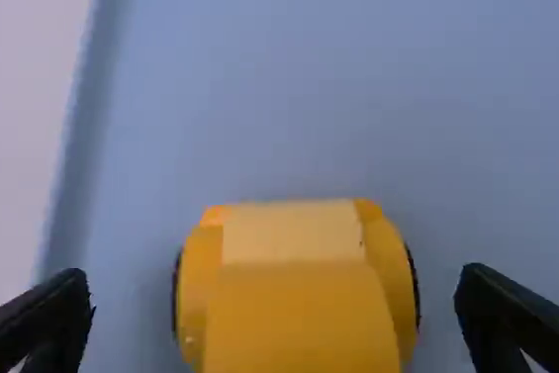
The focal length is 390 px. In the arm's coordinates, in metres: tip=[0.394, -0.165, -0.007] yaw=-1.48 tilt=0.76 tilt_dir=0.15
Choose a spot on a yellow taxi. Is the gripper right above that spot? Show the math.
Yellow taxi: at (296, 301)
Spot straight below the gripper: (275, 288)
Error right in the image: about 0.005 m
Error up in the image: about -0.001 m
Image right, in the arm's axes = (cos(yaw), sin(yaw)) = (cos(-1.48), sin(-1.48)) = (0.091, -0.996)
Image up, in the arm's axes = (-sin(yaw), cos(yaw)) = (0.996, 0.091)
Move = error right * image right + error up * image up = 0.005 * (0.091, -0.996) + (-0.001) * (0.996, 0.091) = (-0.001, -0.005) m
New position = tip + move = (0.394, -0.165) + (-0.001, -0.005) = (0.393, -0.170) m
Length of the move = sqrt((-0.001)^2 + (-0.005)^2) = 0.005 m
Lined up (within 0.02 m)? 0.005 < 0.02, so yes
